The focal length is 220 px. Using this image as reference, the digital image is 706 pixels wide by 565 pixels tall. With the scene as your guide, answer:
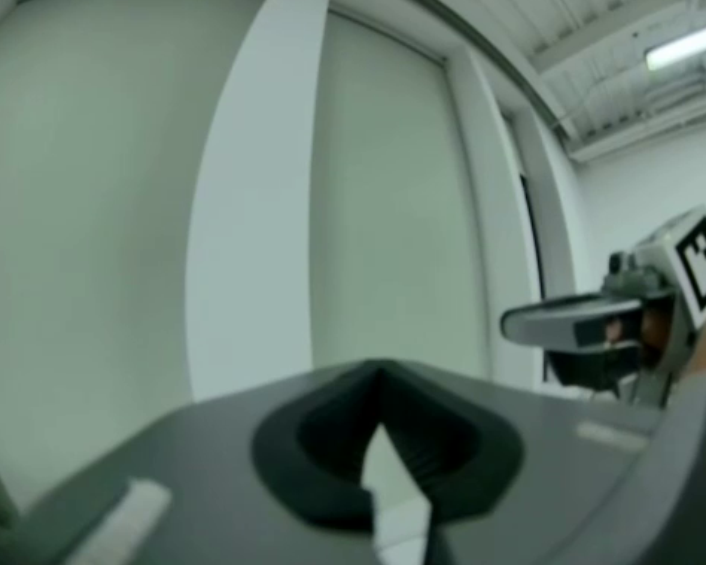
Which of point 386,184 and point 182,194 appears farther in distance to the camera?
point 386,184

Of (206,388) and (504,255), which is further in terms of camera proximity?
(504,255)

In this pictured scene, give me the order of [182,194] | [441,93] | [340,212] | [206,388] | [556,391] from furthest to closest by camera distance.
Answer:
[556,391], [441,93], [340,212], [182,194], [206,388]

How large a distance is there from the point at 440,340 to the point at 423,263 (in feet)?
0.914

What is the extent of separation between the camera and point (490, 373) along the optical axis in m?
0.864

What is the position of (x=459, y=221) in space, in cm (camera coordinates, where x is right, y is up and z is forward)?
(43.6, 24.5, 82.6)

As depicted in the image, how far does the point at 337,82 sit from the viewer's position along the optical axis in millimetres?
610

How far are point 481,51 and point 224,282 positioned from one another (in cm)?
186.3

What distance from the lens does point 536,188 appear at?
121.6 centimetres

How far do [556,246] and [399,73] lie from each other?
146.9 centimetres

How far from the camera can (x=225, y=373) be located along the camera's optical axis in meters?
0.327

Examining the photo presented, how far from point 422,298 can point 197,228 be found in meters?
0.635

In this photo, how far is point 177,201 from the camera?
0.424 metres

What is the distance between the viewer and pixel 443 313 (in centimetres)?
75.4

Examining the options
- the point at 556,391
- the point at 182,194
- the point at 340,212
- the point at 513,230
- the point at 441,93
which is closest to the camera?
the point at 182,194

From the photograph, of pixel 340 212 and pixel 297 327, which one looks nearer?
pixel 297 327

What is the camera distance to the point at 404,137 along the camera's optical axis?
725mm

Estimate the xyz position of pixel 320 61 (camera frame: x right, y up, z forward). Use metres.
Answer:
(-0.141, 0.790, 0.583)

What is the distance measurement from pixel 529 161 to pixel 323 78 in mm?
1588

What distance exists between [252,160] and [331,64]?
63.6cm

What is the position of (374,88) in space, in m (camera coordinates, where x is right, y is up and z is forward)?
(0.068, 0.756, 0.680)

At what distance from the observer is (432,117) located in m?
0.810

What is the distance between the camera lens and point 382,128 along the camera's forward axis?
26.84 inches
